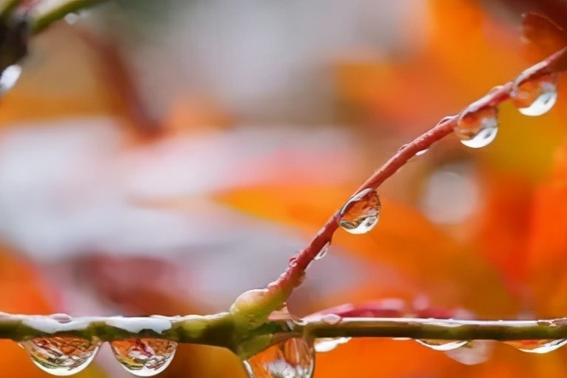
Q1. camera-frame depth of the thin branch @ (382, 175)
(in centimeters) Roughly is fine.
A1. 7 centimeters, roughly.

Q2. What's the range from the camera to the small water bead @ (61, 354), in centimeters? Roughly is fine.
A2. Depth: 7 centimeters.

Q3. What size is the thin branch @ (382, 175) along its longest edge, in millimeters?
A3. Around 26 millimeters long.

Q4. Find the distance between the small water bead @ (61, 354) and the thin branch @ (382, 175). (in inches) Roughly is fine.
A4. Roughly 1 inch in a straight line.

